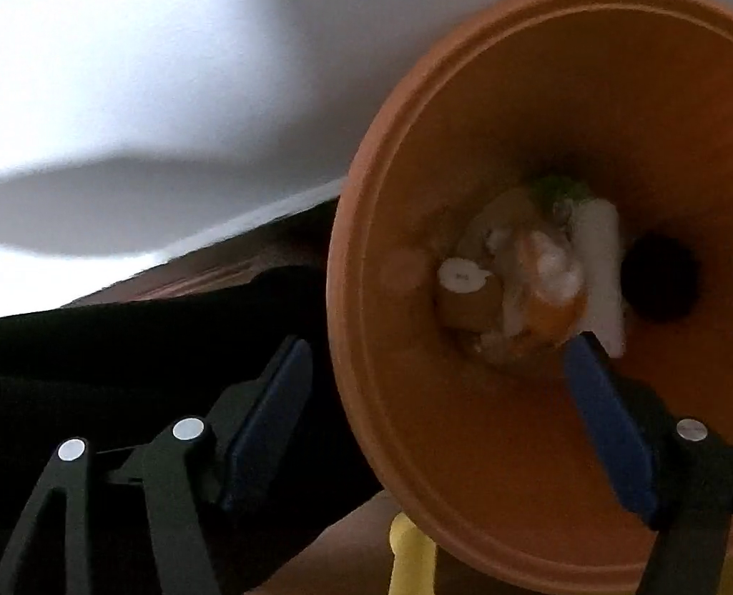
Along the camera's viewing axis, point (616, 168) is 10.0 inches out.
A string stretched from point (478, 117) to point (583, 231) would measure 5.6 inches.
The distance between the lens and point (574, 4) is 4.6 inches.
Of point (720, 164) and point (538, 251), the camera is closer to point (720, 164).
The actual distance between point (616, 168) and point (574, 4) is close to 6.7 inches.
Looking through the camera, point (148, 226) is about 10.2 inches away.
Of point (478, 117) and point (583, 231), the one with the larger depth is point (583, 231).
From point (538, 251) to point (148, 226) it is 10.2 inches.
